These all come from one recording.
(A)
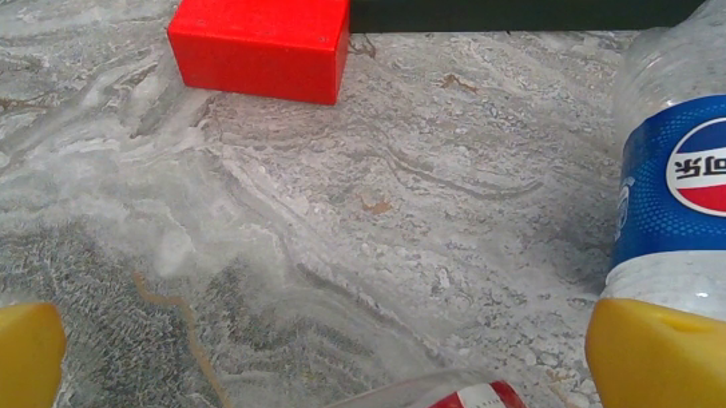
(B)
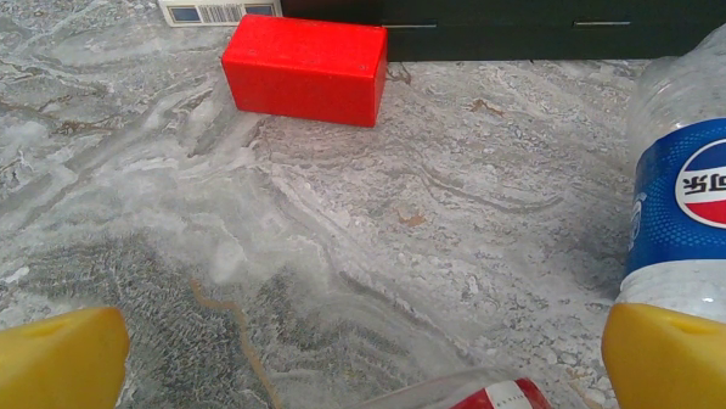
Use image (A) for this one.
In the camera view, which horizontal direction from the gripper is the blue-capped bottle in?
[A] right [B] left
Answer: A
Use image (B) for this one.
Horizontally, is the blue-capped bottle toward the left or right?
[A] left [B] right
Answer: B
